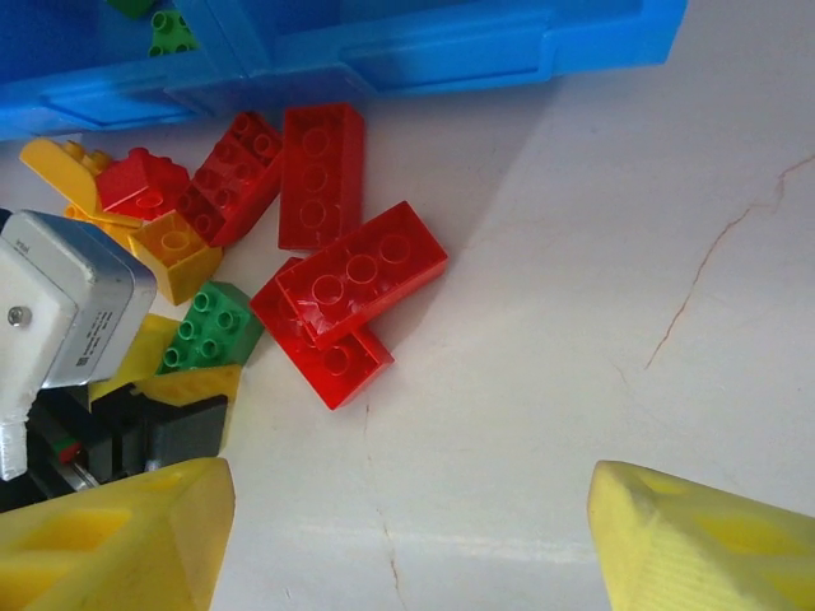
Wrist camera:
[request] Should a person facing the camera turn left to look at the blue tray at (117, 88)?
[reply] no
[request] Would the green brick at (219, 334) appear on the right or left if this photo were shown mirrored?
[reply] right
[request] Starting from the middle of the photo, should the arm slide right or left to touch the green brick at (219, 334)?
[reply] left
